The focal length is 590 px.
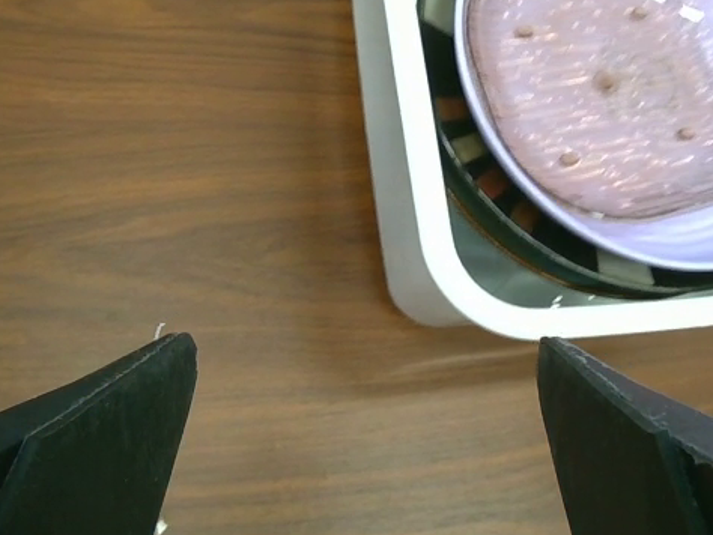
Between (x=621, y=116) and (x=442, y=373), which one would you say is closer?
(x=621, y=116)

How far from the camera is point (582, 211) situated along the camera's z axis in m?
0.25

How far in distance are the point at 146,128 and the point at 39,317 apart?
0.13 m

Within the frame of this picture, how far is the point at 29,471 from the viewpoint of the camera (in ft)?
0.28

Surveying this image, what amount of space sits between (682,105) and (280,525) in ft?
1.01

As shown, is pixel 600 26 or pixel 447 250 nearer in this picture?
pixel 447 250

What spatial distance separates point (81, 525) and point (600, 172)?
239 mm

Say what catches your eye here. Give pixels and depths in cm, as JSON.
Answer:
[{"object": "striped plate", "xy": [467, 173], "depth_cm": 24.2}]

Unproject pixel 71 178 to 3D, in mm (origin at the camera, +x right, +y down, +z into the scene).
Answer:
(-171, -54, 362)

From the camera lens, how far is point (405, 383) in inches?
14.54

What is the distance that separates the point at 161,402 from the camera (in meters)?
0.13

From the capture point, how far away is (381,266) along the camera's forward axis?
1.257 feet

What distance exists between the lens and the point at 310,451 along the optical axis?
350 millimetres

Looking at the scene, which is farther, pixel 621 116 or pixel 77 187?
pixel 77 187

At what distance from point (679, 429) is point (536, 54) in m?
0.22

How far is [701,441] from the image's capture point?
0.08m

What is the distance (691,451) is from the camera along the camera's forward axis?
7.5 cm

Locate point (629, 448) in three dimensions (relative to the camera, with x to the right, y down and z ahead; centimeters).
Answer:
(4.4, 2.9, 9.1)
